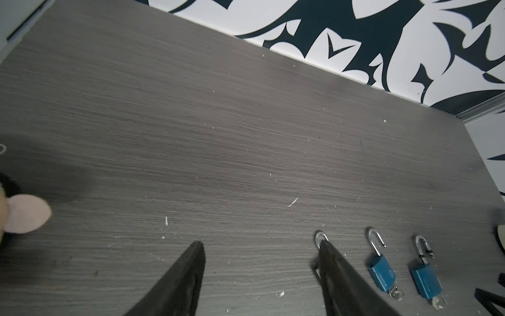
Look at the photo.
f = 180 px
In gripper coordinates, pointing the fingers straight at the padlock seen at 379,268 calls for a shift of 20 cm to the right and 20 cm down.
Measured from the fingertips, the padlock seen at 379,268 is 30 cm away.
